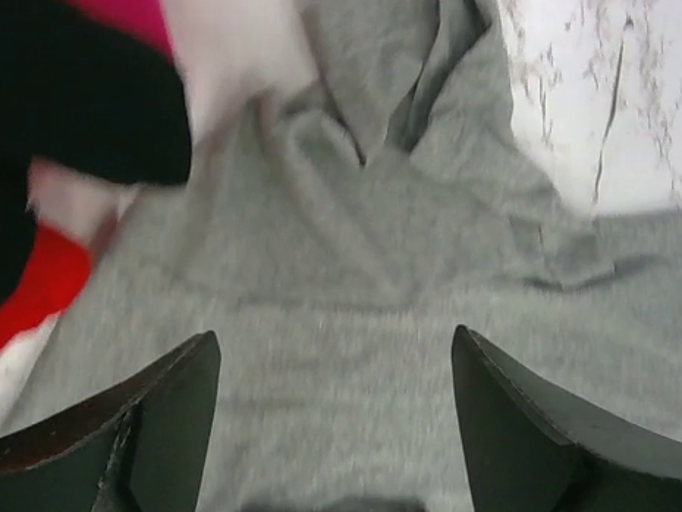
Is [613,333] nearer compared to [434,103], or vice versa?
[434,103]

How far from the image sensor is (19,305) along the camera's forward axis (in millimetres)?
206

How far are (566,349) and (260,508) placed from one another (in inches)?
8.03

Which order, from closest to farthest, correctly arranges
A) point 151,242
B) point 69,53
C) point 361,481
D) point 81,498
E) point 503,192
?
point 81,498
point 69,53
point 151,242
point 503,192
point 361,481

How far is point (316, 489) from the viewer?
0.327 metres

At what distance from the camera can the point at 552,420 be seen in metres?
0.086

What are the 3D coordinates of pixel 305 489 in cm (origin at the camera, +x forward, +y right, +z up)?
(32.5, -2.0, -13.4)

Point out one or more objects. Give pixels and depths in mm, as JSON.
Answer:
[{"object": "grey t-shirt", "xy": [361, 257], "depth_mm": 301}]

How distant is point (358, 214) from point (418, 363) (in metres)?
0.093

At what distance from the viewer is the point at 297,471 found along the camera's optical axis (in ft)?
1.054

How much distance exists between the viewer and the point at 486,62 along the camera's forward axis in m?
0.271

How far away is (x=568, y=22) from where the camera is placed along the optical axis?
299mm

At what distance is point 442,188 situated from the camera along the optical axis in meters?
0.303

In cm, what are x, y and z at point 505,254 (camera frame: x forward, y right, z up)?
(32.0, 9.1, 0.1)

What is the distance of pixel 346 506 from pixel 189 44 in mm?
264

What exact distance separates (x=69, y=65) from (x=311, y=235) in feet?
0.494

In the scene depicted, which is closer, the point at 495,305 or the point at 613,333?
the point at 495,305

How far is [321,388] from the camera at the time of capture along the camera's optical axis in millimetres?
313
